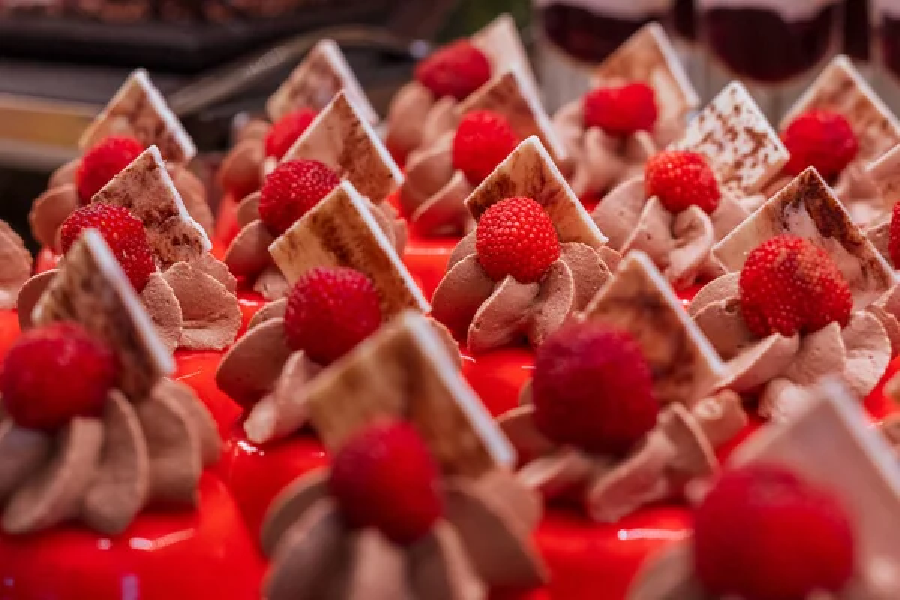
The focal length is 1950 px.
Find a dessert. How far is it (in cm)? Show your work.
Location: (306, 341)
Opposite edges: (240, 509), (366, 200)
Size in pixels = √((366 - 240)² + (509 - 200)²) = 334 px
True size ≈ 6.7 cm
Distance from the camera = focal length × true size / size in pixels = 1950 × 6.7 / 334 = 39.1 cm
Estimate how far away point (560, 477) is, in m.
0.357
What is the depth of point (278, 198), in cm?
46.3
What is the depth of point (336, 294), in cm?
38.0
